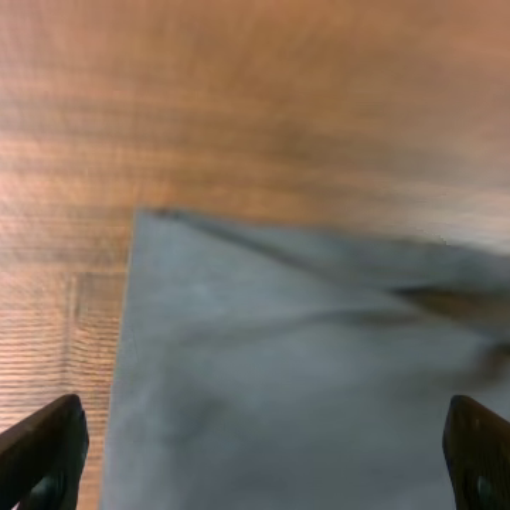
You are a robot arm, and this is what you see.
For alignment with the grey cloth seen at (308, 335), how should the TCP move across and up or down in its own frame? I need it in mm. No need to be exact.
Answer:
right by 16mm / down by 40mm
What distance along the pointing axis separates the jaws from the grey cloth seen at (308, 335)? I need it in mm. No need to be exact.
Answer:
about 85mm
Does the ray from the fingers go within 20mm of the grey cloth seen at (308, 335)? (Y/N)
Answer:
N
